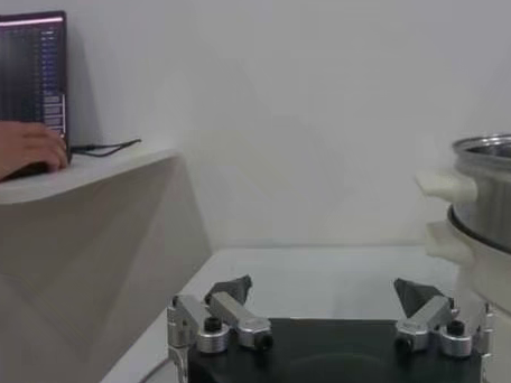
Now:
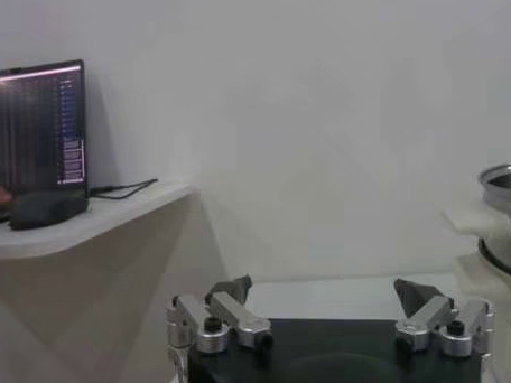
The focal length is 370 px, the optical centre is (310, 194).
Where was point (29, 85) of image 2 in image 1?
[9, 34]
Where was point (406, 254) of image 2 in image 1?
[386, 227]
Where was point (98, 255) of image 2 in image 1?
[78, 214]
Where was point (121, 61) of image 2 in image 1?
[106, 15]
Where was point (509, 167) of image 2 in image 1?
[483, 139]
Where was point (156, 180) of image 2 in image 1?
[139, 141]
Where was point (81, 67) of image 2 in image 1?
[63, 19]
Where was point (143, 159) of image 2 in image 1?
[127, 119]
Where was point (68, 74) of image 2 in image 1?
[50, 25]
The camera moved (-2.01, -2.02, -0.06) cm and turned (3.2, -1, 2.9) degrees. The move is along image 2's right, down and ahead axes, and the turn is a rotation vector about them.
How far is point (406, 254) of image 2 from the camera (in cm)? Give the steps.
Same point in image 1: (386, 227)
Lens distortion: small
Without the rotation = (386, 227) rotated by (-3.2, 1, -2.9) degrees = (395, 244)
Parallax in x = 395 - 406 = -11 px
Pixels from centre = 395 - 310 = 85 px
Depth = (focal length * move right - pixels from centre * move ahead) / parallax = (370 * (-2.01) - 85 * (-0.06)) / (-11) = (-743.7 - (-5.1)) / (-11) = -738.6 / (-11) = 67.1 cm
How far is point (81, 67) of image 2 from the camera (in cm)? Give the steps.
Same point in image 1: (63, 19)
Lens distortion: small
Without the rotation = (63, 19) rotated by (-3.2, 1, -2.9) degrees = (70, 57)
Parallax in x = 70 - 81 = -11 px
Pixels from centre = 70 - 310 = -240 px
Depth = (focal length * move right - pixels from centre * move ahead) / parallax = (370 * (-2.01) - (-240) * (-0.06)) / (-11) = (-743.7 - 14.4) / (-11) = -758.1 / (-11) = 68.9 cm
